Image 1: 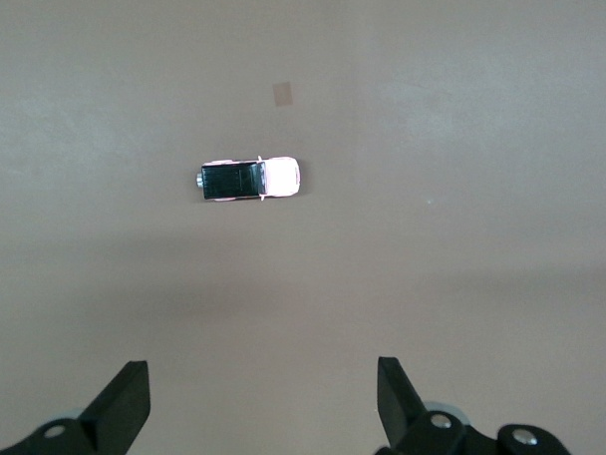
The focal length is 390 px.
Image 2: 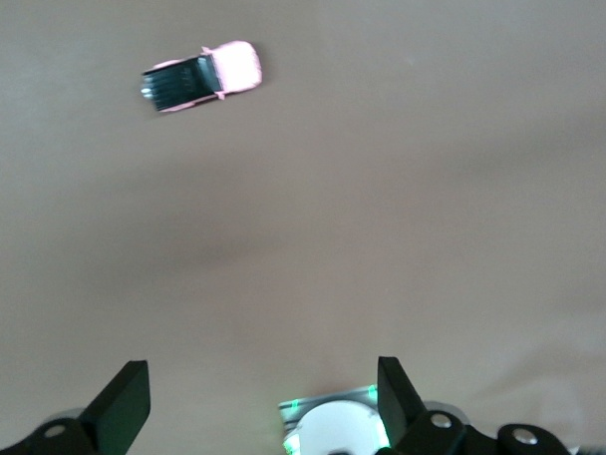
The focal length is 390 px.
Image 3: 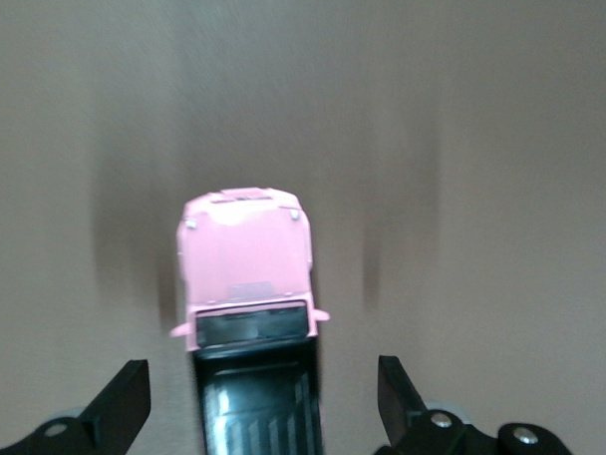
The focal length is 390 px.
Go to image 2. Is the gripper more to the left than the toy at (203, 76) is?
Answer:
No
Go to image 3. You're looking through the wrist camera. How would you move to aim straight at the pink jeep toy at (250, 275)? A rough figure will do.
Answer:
Correction is 0.00m left and 0.05m up.
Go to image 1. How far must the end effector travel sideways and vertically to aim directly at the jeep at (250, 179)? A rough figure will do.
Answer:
Slide 0.04m left and 0.08m up.
